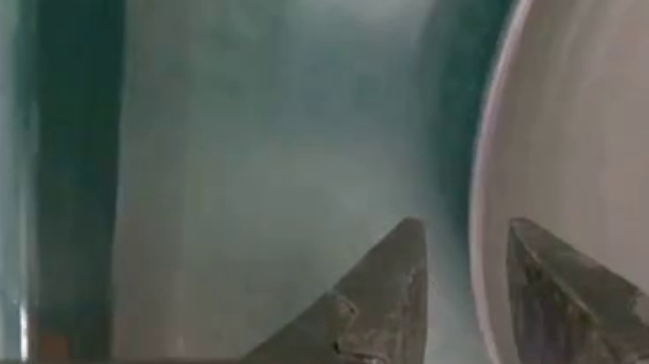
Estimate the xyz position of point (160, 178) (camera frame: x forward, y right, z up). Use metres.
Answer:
(0.161, -0.042, 0.001)

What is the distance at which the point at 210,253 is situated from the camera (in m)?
0.17

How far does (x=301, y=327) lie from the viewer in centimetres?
6.7

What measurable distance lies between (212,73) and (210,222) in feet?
0.14

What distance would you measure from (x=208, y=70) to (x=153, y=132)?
22 mm

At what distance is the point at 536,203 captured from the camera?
161 millimetres

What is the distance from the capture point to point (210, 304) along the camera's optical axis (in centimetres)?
17.3

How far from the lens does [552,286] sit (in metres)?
0.07

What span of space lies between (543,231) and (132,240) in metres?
0.11

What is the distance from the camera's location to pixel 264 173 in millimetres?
165

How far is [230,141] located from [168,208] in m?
0.03

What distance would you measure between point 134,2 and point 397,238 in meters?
0.09

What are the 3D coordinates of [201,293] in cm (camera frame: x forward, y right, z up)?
(17.2, -3.3, -3.1)

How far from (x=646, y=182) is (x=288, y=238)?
109 mm

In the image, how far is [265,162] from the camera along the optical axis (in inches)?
6.45

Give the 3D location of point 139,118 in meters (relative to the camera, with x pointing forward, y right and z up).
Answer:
(0.155, -0.046, 0.017)

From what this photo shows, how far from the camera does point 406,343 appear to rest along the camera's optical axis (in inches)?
2.71

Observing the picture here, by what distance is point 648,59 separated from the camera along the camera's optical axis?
0.15 metres
